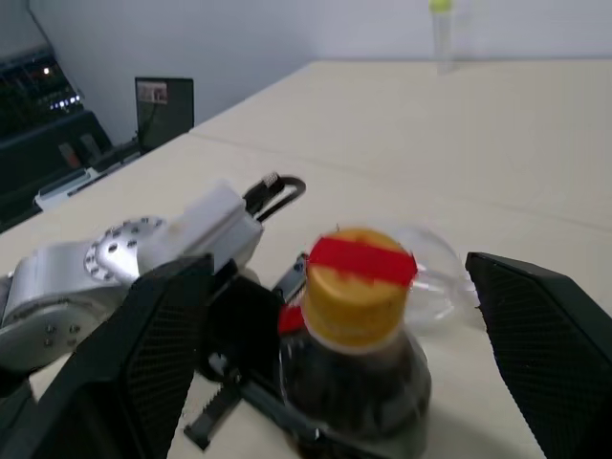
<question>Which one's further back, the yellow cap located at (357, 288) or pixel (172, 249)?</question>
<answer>Pixel (172, 249).</answer>
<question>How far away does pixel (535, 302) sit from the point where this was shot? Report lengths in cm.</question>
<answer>7.4 cm.</answer>
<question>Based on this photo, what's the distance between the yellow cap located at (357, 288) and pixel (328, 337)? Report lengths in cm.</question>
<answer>1.9 cm.</answer>
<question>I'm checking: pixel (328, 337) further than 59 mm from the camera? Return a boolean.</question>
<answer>True</answer>
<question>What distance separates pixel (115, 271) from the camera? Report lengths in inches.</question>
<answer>8.1 in.</answer>
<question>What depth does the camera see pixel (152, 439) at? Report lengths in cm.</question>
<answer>6.5 cm.</answer>
